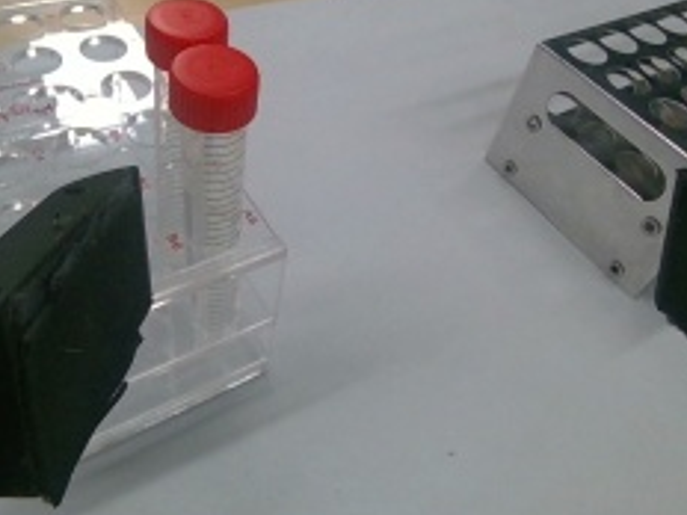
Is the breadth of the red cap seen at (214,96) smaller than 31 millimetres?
Yep
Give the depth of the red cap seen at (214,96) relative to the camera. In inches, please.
5.6 inches
